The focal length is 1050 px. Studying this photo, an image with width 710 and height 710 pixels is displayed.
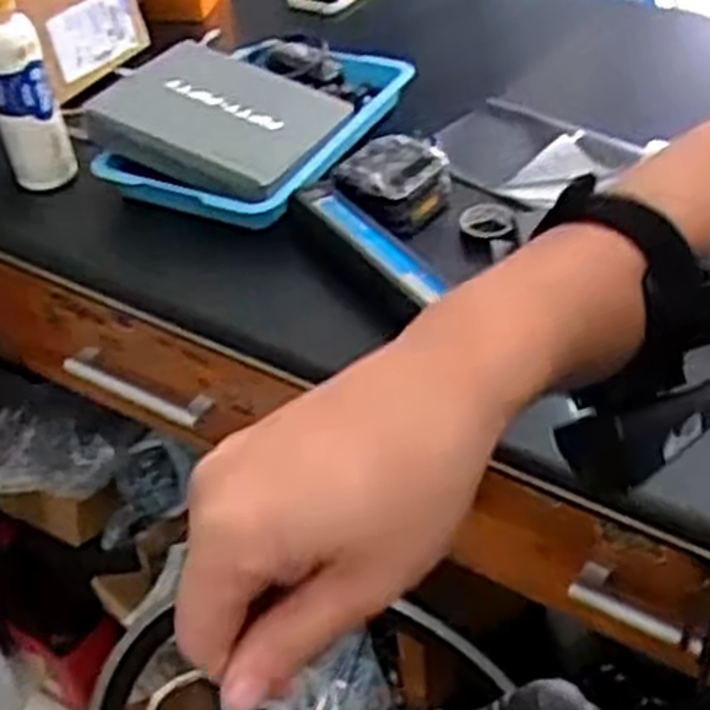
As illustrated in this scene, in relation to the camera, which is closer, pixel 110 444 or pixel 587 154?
pixel 587 154

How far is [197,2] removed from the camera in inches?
58.49

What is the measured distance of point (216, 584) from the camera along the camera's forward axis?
0.318 m

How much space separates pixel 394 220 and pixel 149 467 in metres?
0.608

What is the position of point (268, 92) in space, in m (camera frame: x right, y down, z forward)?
(-0.091, -0.279, 1.106)

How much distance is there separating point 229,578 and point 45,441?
1073 millimetres

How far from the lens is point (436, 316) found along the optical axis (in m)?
0.351

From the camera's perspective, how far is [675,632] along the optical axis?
31.36 inches

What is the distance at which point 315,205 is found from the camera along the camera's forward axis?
980 millimetres

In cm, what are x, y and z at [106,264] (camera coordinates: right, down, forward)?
(-23.4, -8.6, 99.6)

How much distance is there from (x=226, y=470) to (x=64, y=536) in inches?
45.97

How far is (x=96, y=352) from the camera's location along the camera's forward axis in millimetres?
1109

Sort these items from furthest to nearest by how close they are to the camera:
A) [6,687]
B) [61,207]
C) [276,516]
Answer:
[6,687]
[61,207]
[276,516]

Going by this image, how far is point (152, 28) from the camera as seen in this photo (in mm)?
1435

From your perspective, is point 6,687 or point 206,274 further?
point 6,687

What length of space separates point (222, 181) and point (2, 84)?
0.855 feet

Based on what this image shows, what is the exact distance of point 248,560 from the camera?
31.3 cm

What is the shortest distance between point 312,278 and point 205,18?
2.304 feet

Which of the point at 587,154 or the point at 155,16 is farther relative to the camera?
the point at 155,16

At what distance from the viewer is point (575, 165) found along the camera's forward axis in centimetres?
99.7

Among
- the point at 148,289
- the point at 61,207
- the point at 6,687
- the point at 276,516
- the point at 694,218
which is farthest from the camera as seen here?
the point at 6,687

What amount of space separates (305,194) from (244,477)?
0.693 metres

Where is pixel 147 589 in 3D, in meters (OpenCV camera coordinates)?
(-0.268, 0.302, 1.386)
